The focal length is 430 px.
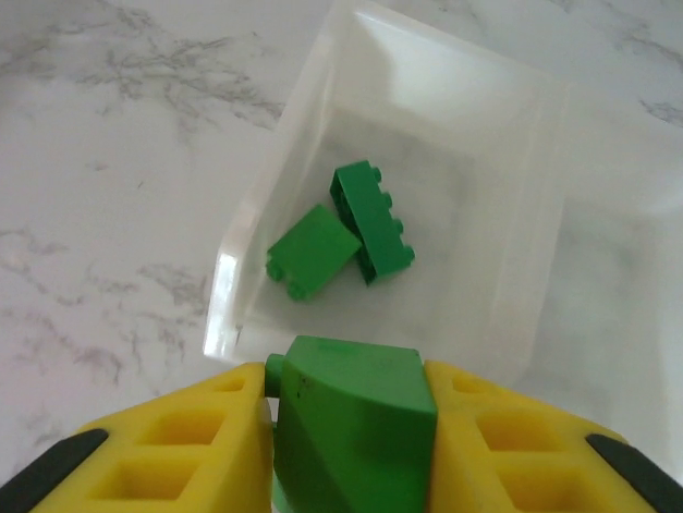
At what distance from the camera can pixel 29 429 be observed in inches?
8.30

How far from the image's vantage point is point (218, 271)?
0.172 metres

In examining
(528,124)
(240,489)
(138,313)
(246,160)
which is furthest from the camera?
(246,160)

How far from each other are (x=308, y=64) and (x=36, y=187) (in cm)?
17.1

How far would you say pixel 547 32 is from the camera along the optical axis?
31.7 cm

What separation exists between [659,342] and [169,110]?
0.317 meters

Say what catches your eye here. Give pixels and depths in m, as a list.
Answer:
- green plastic brick [360,453]: 0.076 m

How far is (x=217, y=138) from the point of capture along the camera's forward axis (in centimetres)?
26.1

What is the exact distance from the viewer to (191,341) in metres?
0.231

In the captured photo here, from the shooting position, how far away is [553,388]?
0.251 m

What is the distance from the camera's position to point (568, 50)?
315 millimetres

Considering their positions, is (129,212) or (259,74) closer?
(129,212)

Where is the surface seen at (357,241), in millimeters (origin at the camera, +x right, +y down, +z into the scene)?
(8, -8, 222)

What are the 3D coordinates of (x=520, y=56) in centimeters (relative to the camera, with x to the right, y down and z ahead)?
(13.0, -14.6, 30.8)

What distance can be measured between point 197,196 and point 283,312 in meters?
0.085

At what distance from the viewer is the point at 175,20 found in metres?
0.276

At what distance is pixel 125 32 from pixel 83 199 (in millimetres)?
115

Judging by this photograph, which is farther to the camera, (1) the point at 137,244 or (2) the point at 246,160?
(2) the point at 246,160
